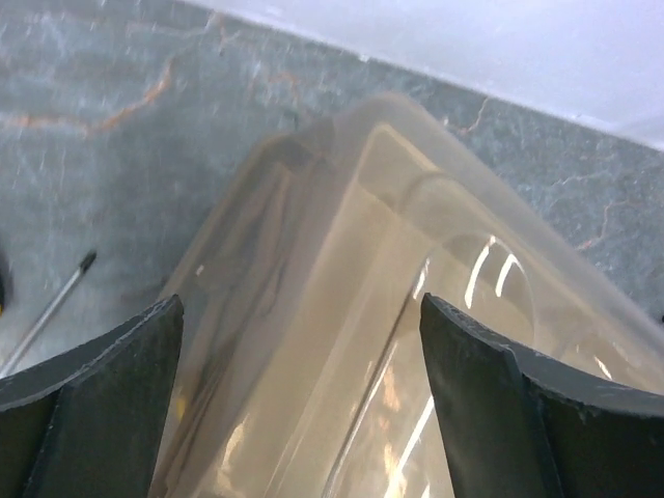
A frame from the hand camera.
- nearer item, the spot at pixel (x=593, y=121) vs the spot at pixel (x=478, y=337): the spot at pixel (x=478, y=337)
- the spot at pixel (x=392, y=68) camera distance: 435 mm
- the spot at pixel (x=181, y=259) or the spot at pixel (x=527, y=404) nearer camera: the spot at pixel (x=527, y=404)
